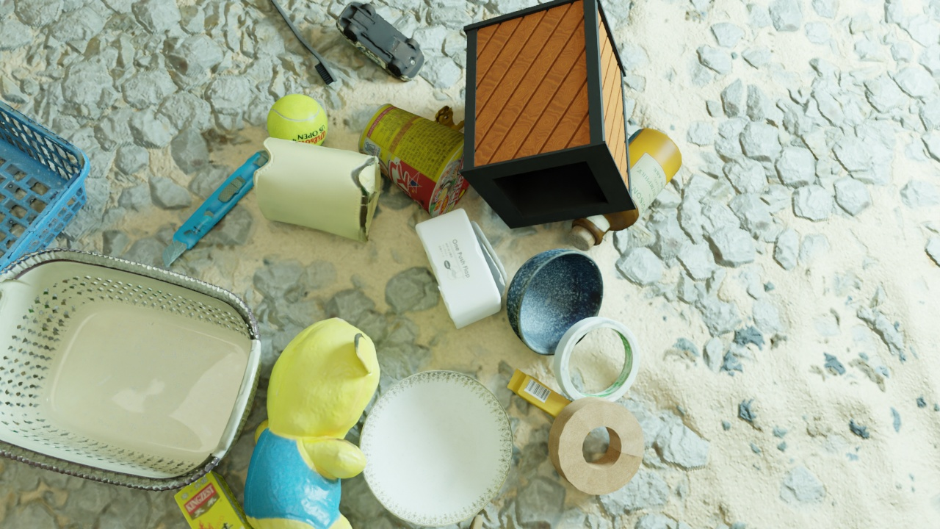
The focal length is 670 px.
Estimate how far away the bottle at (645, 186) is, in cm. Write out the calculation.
Edge pixels: (666, 134), (580, 249)
Real span across the view ≈ 16.2 cm
Apparent span = √((666 − 580)² + (249 − 134)²) = 144 px
Depth = focal length × real span ÷ apparent span = 670 × 16.2 ÷ 144 = 75.4 cm
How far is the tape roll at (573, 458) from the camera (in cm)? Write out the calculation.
Edge pixels: (594, 397), (594, 494)
Real span across the view ≈ 9.9 cm
Apparent span = 494 − 397 = 97 px
Depth = focal length × real span ÷ apparent span = 670 × 9.9 ÷ 97 = 68.4 cm
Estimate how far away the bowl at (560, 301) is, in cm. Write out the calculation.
Edge pixels: (552, 249), (552, 355)
Real span across the view ≈ 11.2 cm
Apparent span = 355 − 249 = 106 px
Depth = focal length × real span ÷ apparent span = 670 × 11.2 ÷ 106 = 70.8 cm
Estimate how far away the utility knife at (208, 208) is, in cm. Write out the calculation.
Edge pixels: (267, 154), (162, 260)
Real span across the view ≈ 16.3 cm
Apparent span = √((267 − 162)² + (260 − 154)²) = 149 px
Depth = focal length × real span ÷ apparent span = 670 × 16.3 ÷ 149 = 73.3 cm
